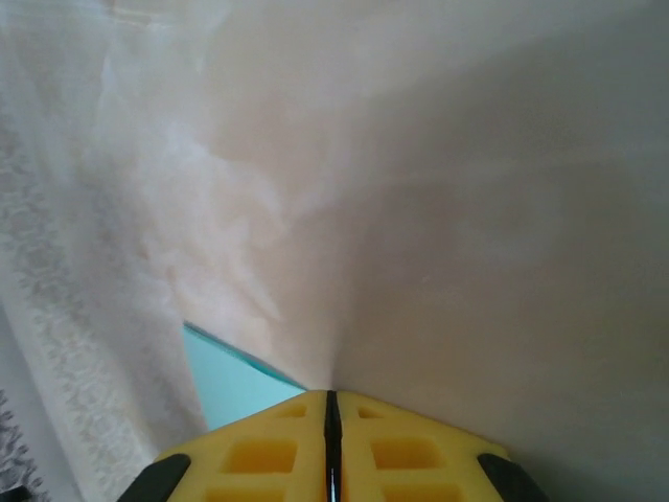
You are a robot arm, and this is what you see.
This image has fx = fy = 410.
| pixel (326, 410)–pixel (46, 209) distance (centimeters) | 22 |
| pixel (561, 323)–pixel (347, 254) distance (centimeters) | 4 |
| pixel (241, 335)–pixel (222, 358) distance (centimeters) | 2 |
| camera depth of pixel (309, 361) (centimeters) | 10 |
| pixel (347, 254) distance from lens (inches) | 3 |
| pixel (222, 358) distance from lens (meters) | 0.13 |
